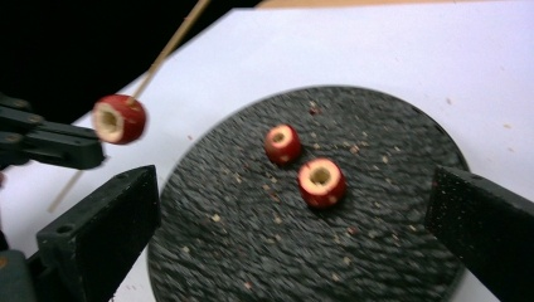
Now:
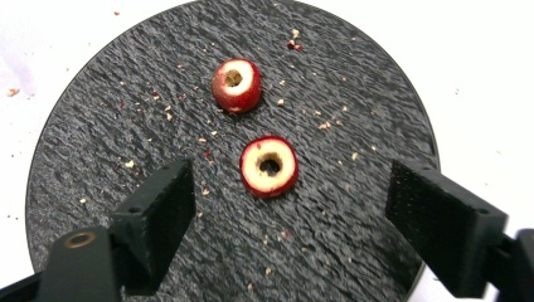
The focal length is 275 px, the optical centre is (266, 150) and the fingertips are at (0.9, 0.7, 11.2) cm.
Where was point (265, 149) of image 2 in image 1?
[313, 166]
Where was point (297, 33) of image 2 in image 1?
[314, 103]
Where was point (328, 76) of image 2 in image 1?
[345, 120]
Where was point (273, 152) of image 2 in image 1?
[320, 167]
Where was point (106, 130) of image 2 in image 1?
[197, 199]
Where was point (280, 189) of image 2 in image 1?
[334, 190]
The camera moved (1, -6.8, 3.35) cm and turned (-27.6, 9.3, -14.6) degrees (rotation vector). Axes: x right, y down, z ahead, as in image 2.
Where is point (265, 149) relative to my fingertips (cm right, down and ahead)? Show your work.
Match in image 1: (313, 166)
Lens distortion: small
Corrected for the turn = (313, 166) rotated by (27.6, -9.3, 14.6) degrees = (282, 35)
Parallax in y = 35 - 149 = -114 px
Pixels from centre = 35 - 150 = -115 px
Depth = (focal length × move down - pixels from centre × move ahead) / parallax = (275 × (-6.8) - (-115) × 3.35) / (-114) = (-1870 - (-385.25)) / (-114) = -1484.75 / (-114) = 13.0 cm
Right of the camera = (x - centre x) × depth / focal length = (265 - 266) × 13.0 / 275 = 0.0 cm
Down from the camera = (y - centre y) × depth / focal length = (149 - 150) × 13.0 / 275 = 0.0 cm
Offset = (right, down, depth) - fingertips = (0.0, 0.0, 13.0) - (0.9, 0.7, 11.2) = (-0.9, -0.7, 1.8) cm
Between the fingers? no
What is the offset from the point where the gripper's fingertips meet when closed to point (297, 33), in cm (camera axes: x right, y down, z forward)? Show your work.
Match in image 1: (314, 103)
Lens distortion: small
Corrected for the turn = (314, 103) rotated by (27.6, -9.3, 14.6) degrees = (306, -43)
Parallax in y = -43 - 33 = -76 px
Pixels from centre = -43 - 150 = -193 px
Depth = (focal length × move down - pixels from centre × move ahead) / parallax = (275 × (-6.8) - (-193) × 3.35) / (-76) = (-1870 - (-646.55)) / (-76) = -1223.45 / (-76) = 16.1 cm
Right of the camera = (x - centre x) × depth / focal length = (297 - 266) × 16.1 / 275 = 1.8 cm
Down from the camera = (y - centre y) × depth / focal length = (33 - 150) × 16.1 / 275 = -6.8 cm
Offset = (right, down, depth) - fingertips = (1.8, -6.8, 16.1) - (0.9, 0.7, 11.2) = (0.9, -7.5, 4.9) cm
Between the fingers? no
